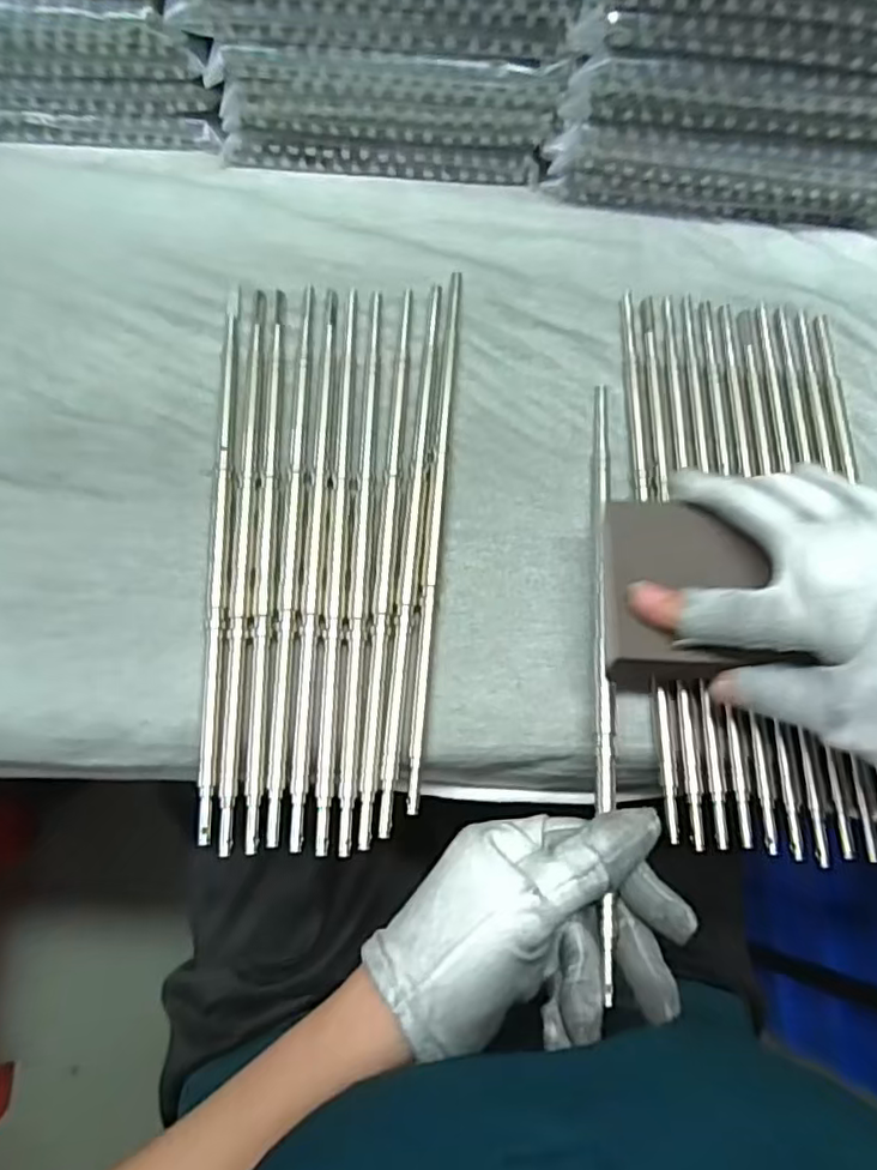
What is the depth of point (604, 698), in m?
0.296
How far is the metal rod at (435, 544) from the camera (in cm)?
32.5
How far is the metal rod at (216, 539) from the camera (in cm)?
31.7
